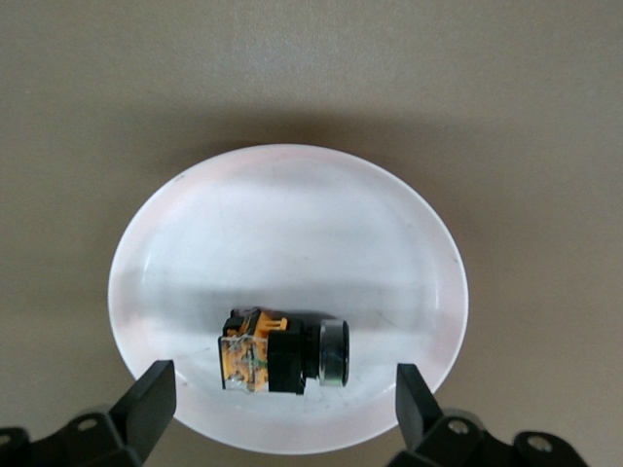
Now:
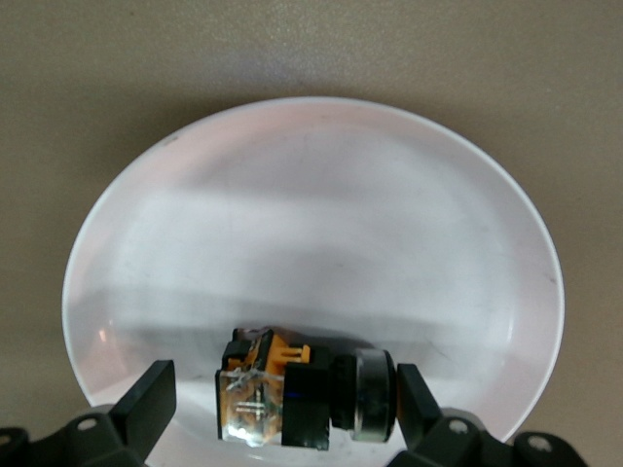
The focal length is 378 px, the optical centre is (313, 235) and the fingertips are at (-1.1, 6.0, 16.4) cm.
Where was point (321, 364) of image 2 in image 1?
[294, 330]
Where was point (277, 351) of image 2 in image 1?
[263, 323]
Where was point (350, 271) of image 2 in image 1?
[314, 262]
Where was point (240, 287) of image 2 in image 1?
[234, 277]
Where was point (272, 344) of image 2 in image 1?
[259, 319]
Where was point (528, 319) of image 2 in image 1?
[447, 289]
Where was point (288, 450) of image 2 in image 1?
[274, 395]
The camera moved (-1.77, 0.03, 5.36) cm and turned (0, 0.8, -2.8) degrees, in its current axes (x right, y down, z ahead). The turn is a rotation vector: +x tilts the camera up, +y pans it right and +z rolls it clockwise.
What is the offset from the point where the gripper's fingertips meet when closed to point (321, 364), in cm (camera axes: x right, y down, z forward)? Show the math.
In image 1: (294, 330)
Lens distortion: small
Corrected for the turn = (294, 330) rotated by (0, -0.8, 2.8) degrees = (284, 329)
Shift in x = 284 - 321 = -37 px
Pixels from centre = 284 - 313 = -29 px
Depth = (focal length * move right - pixels from centre * move ahead) / shift = (378 * (-1.77) - (-29) * 5.36) / (-37) = (-669.06 - (-155.44)) / (-37) = -513.62 / (-37) = 13.9 cm
Right of the camera = (x - centre x) * depth / focal length = (321 - 313) * 13.9 / 378 = 0.3 cm
Down from the camera = (y - centre y) * depth / focal length = (364 - 235) * 13.9 / 378 = 4.7 cm
Offset = (right, down, depth) - fingertips = (0.3, 4.7, 13.9) - (-1.1, 6.0, 16.4) = (1.4, -1.3, -2.5) cm
Between the fingers? maybe
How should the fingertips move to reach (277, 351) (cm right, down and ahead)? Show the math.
In image 1: (263, 323)
Lens distortion: small
Corrected for the turn = (263, 323) rotated by (0, -0.8, 2.8) degrees = (253, 320)
Shift in y = 320 - 351 = -31 px
Pixels from centre = 320 - 235 = 85 px
Depth = (focal length * move down - pixels from centre * move ahead) / shift = (378 * 0.03 - 85 * 5.36) / (-31) = (11.34 - 455.6) / (-31) = -444.26 / (-31) = 14.3 cm
Right of the camera = (x - centre x) * depth / focal length = (277 - 313) * 14.3 / 378 = -1.4 cm
Down from the camera = (y - centre y) * depth / focal length = (351 - 235) * 14.3 / 378 = 4.4 cm
Offset = (right, down, depth) - fingertips = (-1.4, 4.4, 14.3) - (-1.1, 6.0, 16.4) = (-0.3, -1.6, -2.1) cm
Between the fingers? maybe
